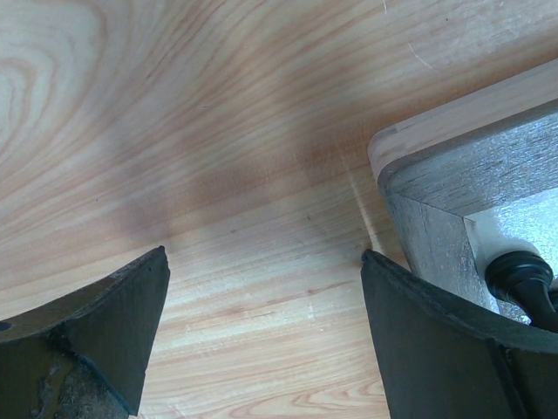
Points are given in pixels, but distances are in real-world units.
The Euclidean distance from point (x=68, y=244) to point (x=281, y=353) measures 11.2 centimeters.
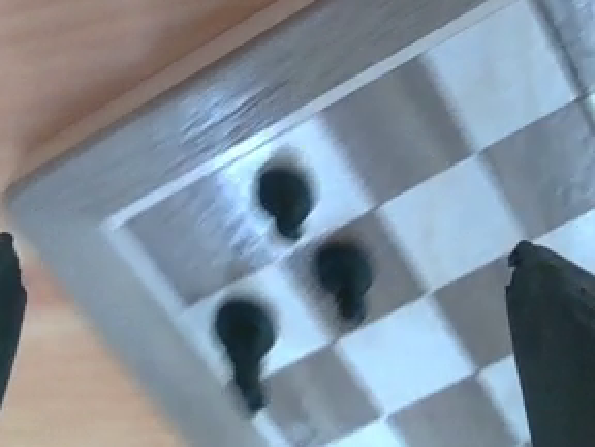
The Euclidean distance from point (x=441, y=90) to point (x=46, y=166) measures 10.2 centimeters.
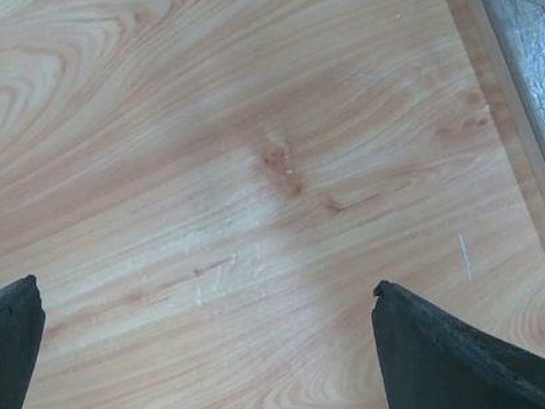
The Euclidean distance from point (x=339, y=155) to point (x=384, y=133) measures 2.2 centimeters.
